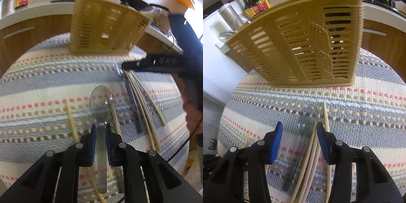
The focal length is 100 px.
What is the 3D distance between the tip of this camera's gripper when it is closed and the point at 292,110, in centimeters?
5.3

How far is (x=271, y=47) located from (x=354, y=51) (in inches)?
3.93

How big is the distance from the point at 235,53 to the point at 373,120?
0.813ft

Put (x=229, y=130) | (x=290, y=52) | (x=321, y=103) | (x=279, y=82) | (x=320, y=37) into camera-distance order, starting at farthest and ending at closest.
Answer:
(x=229, y=130) > (x=279, y=82) > (x=321, y=103) > (x=290, y=52) > (x=320, y=37)

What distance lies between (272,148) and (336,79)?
13.4cm

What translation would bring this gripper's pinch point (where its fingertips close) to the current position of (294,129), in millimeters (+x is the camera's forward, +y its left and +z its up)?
(31, 12, -11)

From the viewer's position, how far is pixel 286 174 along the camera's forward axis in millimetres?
132

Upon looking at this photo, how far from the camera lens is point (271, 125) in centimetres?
17.6

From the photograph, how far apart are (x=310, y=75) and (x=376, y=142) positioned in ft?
0.50

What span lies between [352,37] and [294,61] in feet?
0.26

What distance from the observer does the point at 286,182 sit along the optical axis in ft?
0.41

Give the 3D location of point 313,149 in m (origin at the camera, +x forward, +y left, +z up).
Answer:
(0.137, -0.014, -0.074)

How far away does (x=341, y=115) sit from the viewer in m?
0.15

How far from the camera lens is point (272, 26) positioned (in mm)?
69

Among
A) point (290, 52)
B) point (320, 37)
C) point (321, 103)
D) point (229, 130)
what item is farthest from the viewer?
point (229, 130)

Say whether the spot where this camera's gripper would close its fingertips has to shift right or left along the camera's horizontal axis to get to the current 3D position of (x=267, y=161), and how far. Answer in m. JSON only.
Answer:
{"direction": "left", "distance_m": 0.026}

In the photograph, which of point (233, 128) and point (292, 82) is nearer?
point (292, 82)

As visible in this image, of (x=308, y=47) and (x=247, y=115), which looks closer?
(x=308, y=47)

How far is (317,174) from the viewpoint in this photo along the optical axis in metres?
0.12

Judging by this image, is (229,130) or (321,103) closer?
(321,103)

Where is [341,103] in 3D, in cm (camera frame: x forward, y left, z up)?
(15.2, -6.1, -0.3)

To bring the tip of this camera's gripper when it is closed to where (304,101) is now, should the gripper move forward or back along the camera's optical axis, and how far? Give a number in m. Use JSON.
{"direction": "forward", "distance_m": 0.045}

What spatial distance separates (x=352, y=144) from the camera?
0.404 feet

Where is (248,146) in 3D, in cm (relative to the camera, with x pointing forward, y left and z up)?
(17.3, 12.4, -10.0)

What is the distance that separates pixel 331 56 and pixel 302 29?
0.161 feet

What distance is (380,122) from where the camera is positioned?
118mm

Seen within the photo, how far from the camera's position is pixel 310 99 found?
0.563 feet
